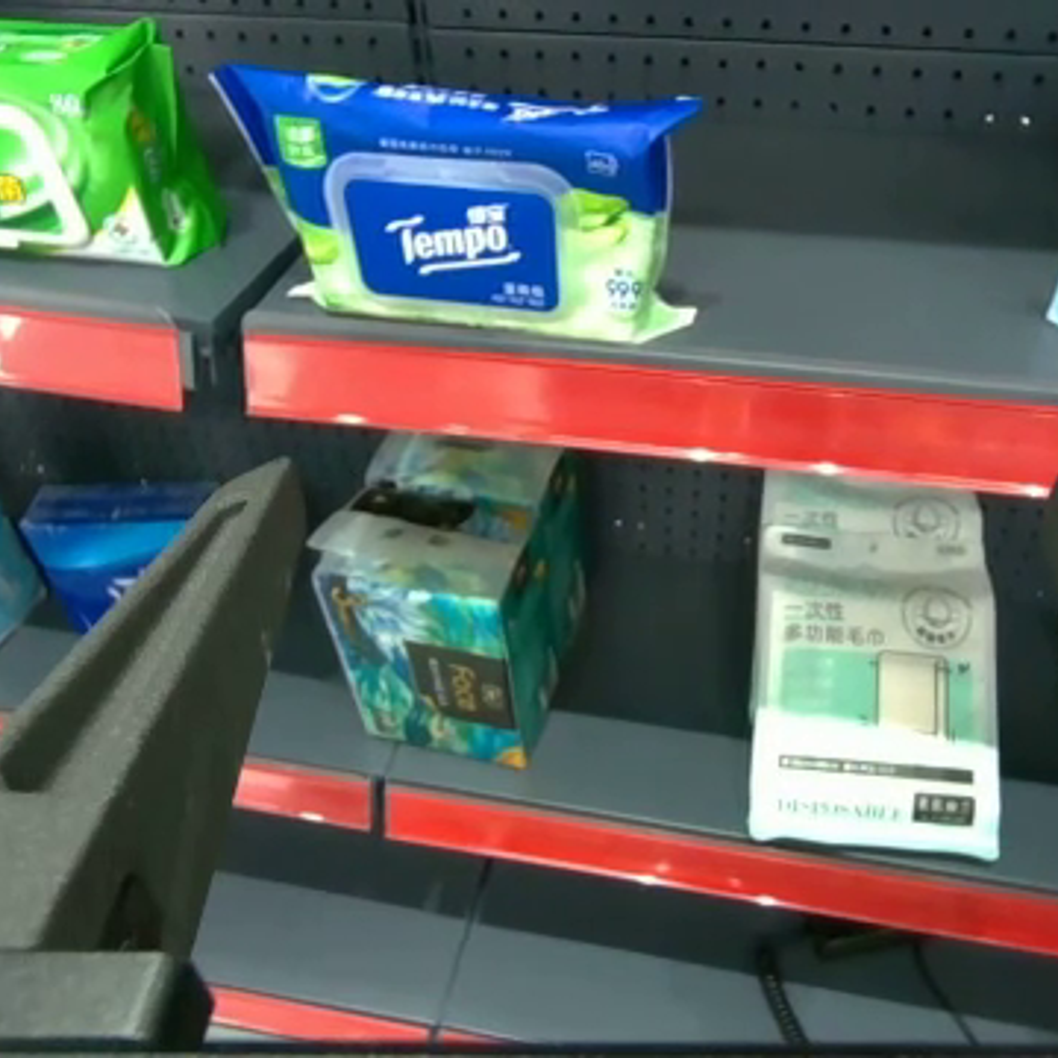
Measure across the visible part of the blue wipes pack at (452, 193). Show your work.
True size ≈ 9.8 cm
Opposite edges: (443, 322), (460, 93)
Size in the image = √((460 − 443)² + (322 − 93)²) = 230 px
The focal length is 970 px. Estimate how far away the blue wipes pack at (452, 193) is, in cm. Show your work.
Depth = focal length × true size ÷ size in the image = 970 × 9.8 ÷ 230 = 41.3 cm
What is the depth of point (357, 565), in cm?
61.4
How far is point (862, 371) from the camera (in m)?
0.423
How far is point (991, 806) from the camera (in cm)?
67.1
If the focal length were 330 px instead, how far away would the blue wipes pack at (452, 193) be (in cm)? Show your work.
Depth = focal length × true size ÷ size in the image = 330 × 9.8 ÷ 230 = 14.1 cm
